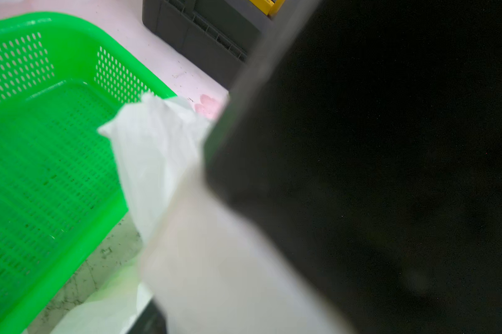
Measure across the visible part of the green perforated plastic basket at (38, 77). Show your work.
Actual size: about 34.1 cm
Opposite edges: (56, 13), (56, 292)
Size in the image = 292 - 13 = 279 px
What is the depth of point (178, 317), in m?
0.073
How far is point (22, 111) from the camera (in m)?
0.315
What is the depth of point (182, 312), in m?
0.066
